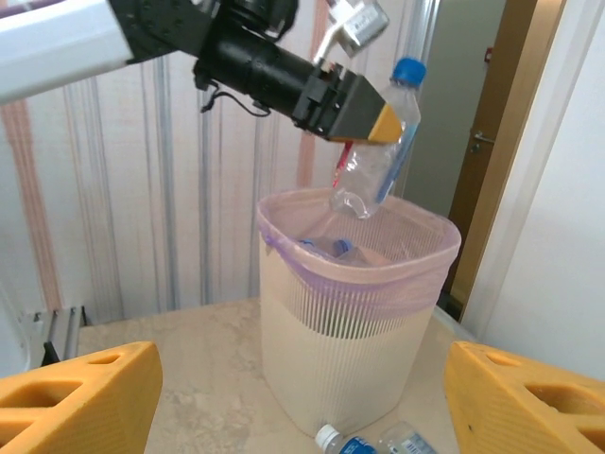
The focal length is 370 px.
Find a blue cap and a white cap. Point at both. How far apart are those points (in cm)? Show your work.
Blue cap: pixel (410, 71), depth: about 36.1 cm
White cap: pixel (326, 434), depth: about 49.3 cm
Offset across the image: about 43.5 cm
Depth offset = 49.3 - 36.1 = 13.2 cm
Distance = sqrt(offset across the image^2 + depth offset^2) = sqrt(43.5^2 + 13.2^2) = 45.5 cm
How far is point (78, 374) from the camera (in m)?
0.073
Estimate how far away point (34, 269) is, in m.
0.695
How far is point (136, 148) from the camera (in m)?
0.686
